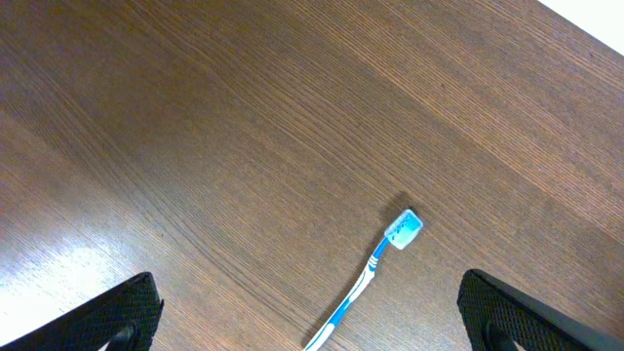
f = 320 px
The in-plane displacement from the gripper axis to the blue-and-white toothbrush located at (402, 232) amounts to 8.9 cm to the right and 11.6 cm down.
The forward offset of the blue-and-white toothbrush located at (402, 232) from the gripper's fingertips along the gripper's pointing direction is 18.7 cm.
